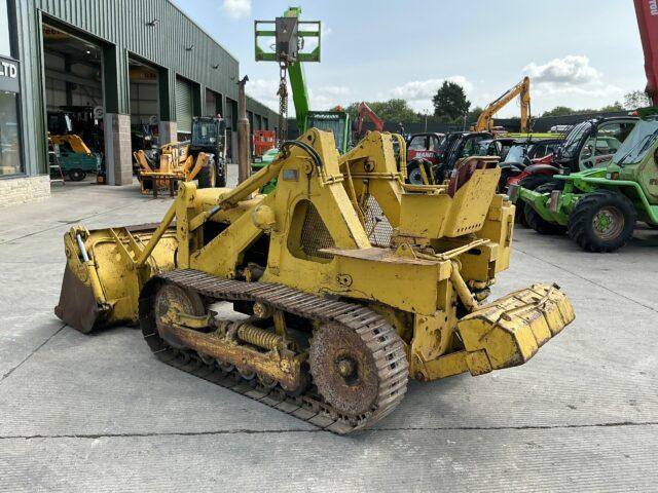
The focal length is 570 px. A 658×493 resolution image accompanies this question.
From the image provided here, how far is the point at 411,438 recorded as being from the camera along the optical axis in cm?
350

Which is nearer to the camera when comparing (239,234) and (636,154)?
(239,234)

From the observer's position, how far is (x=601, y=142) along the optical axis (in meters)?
12.6

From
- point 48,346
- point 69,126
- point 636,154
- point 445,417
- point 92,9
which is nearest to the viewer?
point 445,417

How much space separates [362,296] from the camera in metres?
3.55

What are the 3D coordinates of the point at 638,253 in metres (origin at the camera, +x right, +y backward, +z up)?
(5.35, -9.76, -0.12)

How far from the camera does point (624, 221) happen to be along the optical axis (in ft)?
31.6

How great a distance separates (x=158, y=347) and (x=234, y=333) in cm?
99

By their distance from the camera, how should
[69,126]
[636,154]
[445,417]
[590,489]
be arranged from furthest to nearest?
[69,126] > [636,154] > [445,417] > [590,489]

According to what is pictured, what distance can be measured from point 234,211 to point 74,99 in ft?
120

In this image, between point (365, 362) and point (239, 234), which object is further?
point (239, 234)

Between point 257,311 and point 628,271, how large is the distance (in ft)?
21.4

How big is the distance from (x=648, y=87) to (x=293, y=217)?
9910mm

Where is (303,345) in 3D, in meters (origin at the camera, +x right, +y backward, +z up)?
(-0.20, -4.45, -0.78)

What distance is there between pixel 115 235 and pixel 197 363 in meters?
1.68

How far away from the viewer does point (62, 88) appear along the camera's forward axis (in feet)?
111

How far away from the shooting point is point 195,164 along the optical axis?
18219mm

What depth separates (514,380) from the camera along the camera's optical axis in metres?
4.40

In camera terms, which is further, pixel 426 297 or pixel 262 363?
pixel 262 363

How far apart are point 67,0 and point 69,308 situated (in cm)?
1498

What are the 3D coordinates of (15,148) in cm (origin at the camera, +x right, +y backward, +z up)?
(-837, -1512, 263)

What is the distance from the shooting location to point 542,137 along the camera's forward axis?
18.6 metres

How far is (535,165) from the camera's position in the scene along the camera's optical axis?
41.9ft
